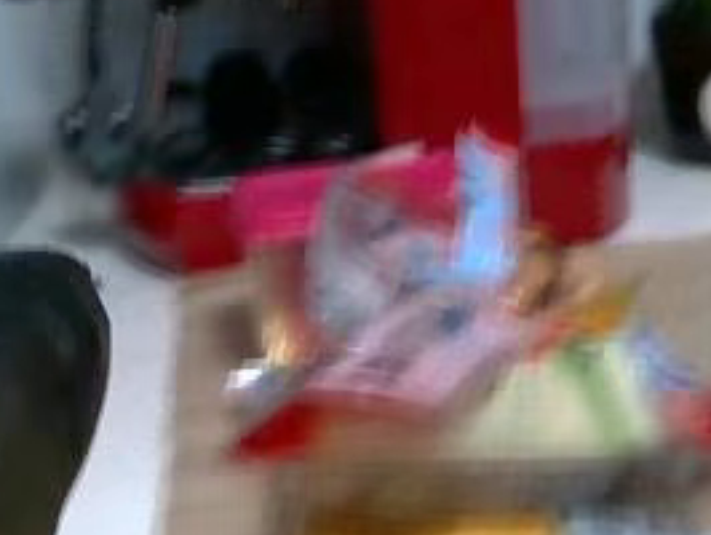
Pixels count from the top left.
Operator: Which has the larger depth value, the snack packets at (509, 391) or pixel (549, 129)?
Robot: pixel (549, 129)
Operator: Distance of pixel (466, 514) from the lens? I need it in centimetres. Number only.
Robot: 22.4
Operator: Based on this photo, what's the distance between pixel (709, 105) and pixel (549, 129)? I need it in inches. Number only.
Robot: 6.4
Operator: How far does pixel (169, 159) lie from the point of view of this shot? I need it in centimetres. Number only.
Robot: 53.1
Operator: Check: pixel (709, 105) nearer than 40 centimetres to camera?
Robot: No.
